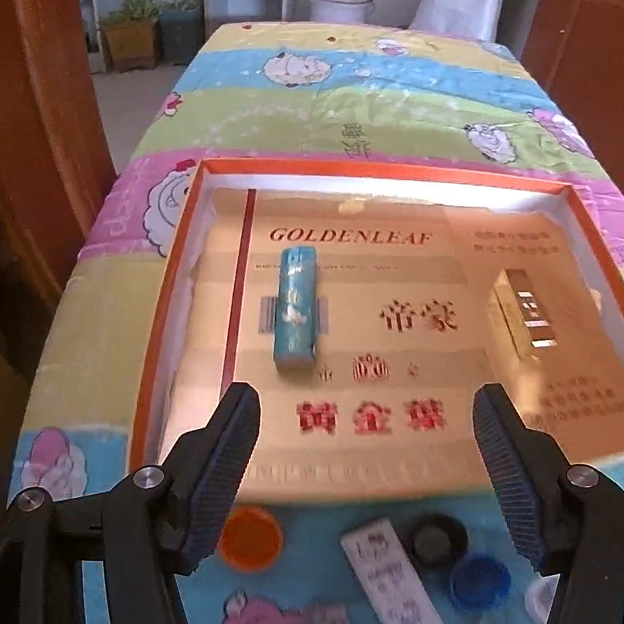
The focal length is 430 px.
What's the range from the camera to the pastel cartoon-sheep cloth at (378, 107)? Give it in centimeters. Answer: Around 43.3cm.
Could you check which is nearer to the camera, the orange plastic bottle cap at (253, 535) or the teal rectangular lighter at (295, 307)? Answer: The orange plastic bottle cap.
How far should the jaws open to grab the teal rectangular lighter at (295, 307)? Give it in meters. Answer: Around 0.025m.
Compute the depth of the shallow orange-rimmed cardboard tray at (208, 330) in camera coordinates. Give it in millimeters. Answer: Around 237mm.
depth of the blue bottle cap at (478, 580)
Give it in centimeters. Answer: Around 16.5cm.
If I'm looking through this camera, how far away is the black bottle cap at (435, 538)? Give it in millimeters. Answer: Around 175mm.
